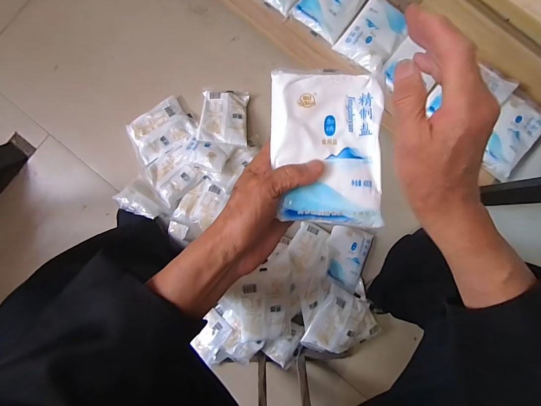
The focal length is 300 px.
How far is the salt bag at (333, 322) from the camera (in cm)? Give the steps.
Edges: (352, 294), (320, 351)
True size ~ 15.2 cm
Size in pixels = sqrt((352 - 320)**2 + (351 - 294)**2) = 65 px
Depth = focal length * true size / size in pixels = 300 * 15.2 / 65 = 70.2 cm
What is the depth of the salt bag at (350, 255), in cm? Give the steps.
Edges: (357, 228), (338, 284)
True size ~ 14.2 cm
Size in pixels = sqrt((357 - 338)**2 + (284 - 228)**2) = 59 px
Depth = focal length * true size / size in pixels = 300 * 14.2 / 59 = 72.2 cm
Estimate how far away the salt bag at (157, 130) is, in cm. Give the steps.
Edges: (133, 146), (189, 112)
True size ~ 16.3 cm
Size in pixels = sqrt((189 - 133)**2 + (146 - 112)**2) = 66 px
Depth = focal length * true size / size in pixels = 300 * 16.3 / 66 = 74.1 cm
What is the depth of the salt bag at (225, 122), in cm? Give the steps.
Edges: (228, 90), (228, 144)
True size ~ 13.2 cm
Size in pixels = 144 - 90 = 54 px
Depth = focal length * true size / size in pixels = 300 * 13.2 / 54 = 73.3 cm
